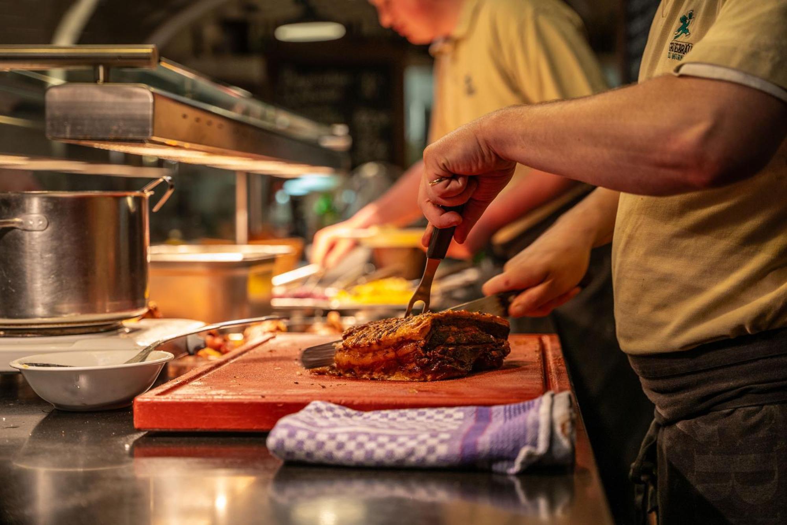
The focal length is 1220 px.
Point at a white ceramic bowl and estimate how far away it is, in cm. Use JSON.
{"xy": [92, 377], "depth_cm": 135.0}
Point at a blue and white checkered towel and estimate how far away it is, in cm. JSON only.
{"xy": [429, 436], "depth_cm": 117.1}
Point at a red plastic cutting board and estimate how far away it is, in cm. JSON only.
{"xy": [294, 387], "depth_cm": 138.3}
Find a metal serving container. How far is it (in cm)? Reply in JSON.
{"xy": [213, 281], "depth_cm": 194.3}
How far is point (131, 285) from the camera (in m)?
1.59
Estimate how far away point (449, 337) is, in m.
1.47
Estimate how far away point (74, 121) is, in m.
1.57
